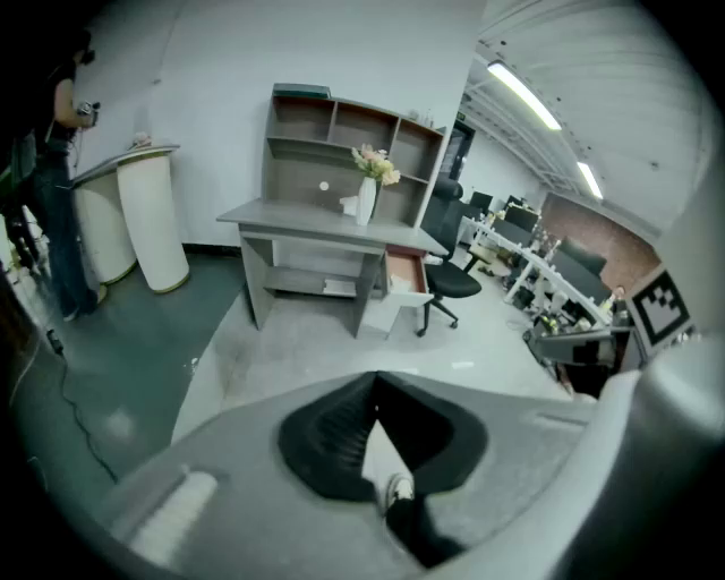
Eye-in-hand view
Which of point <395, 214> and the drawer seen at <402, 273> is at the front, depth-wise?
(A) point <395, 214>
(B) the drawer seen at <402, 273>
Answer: (B) the drawer seen at <402, 273>
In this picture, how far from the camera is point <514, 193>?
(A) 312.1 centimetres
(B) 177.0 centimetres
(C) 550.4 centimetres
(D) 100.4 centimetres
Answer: (A) 312.1 centimetres
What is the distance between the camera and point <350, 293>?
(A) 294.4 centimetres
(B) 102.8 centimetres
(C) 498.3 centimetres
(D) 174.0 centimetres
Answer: (B) 102.8 centimetres
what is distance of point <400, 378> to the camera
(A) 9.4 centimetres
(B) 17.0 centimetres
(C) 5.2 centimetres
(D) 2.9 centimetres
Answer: (A) 9.4 centimetres
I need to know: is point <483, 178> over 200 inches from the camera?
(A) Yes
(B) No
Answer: (B) No
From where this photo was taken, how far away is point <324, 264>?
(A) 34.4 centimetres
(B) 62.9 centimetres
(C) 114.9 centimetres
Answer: (C) 114.9 centimetres
